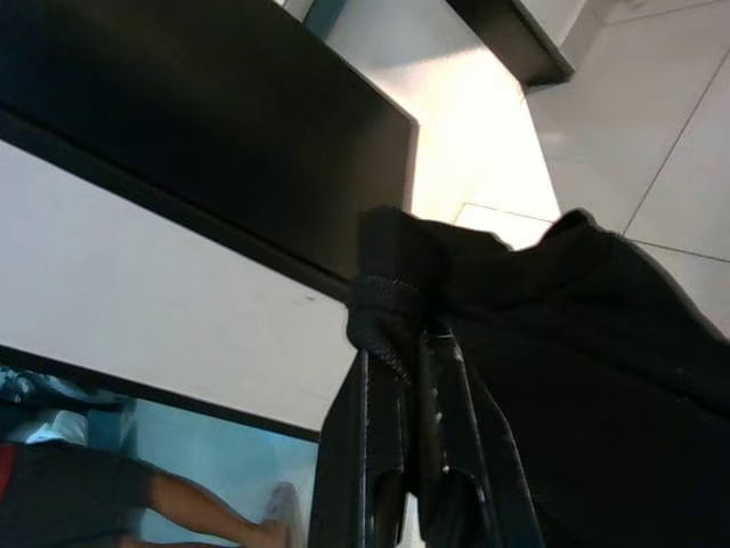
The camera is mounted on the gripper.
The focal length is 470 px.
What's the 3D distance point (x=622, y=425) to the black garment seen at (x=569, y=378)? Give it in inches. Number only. 0.6
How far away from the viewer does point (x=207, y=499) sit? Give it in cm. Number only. 121.8
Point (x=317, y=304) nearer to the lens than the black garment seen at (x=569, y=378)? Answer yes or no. No.
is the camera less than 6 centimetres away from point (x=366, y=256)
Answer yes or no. No.
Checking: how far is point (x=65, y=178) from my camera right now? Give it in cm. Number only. 79.2
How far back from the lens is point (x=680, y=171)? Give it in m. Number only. 0.899
